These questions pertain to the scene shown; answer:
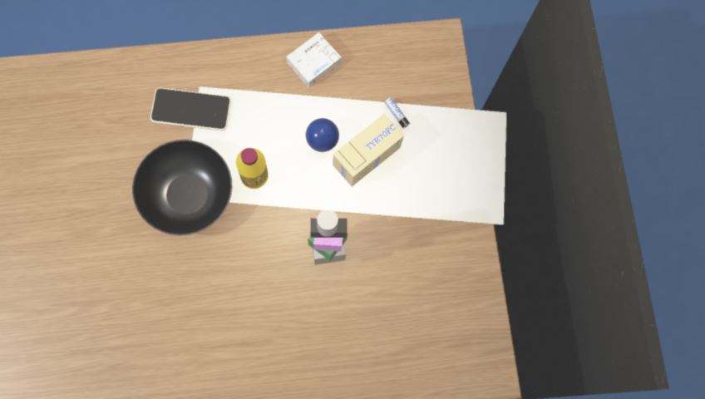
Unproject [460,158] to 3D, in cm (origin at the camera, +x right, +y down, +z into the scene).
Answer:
(21.4, -8.2, 162.4)

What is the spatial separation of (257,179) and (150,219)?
21.1 centimetres

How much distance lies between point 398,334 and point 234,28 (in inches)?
50.29

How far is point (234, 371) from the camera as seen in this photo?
150.2 cm

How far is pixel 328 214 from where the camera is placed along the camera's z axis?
1.329 m

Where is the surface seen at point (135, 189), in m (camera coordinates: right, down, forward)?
(-0.405, -0.019, 1.529)

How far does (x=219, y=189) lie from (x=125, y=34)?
107.0cm

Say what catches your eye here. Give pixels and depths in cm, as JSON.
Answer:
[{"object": "bottle", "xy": [252, 168], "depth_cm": 149.2}, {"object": "box", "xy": [313, 60], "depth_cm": 163.2}]

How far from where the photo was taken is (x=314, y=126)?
61.49 inches

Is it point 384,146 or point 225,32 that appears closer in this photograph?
point 384,146

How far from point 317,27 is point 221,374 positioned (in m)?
1.288

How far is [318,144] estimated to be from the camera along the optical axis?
156.3 cm

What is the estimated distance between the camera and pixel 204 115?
1617 mm

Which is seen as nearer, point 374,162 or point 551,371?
point 374,162

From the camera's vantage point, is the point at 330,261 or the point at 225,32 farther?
the point at 225,32

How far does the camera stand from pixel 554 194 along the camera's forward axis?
1720 millimetres

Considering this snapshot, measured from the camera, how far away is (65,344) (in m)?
1.503

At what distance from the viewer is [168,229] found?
1.522m
